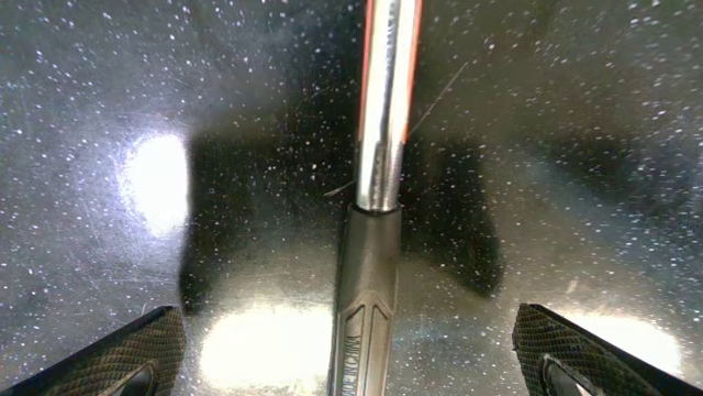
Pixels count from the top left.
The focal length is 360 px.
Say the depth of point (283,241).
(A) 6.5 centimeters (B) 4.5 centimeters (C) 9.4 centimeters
C
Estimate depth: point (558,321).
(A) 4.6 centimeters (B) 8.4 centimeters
B
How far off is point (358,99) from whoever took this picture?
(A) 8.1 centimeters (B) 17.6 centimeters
A
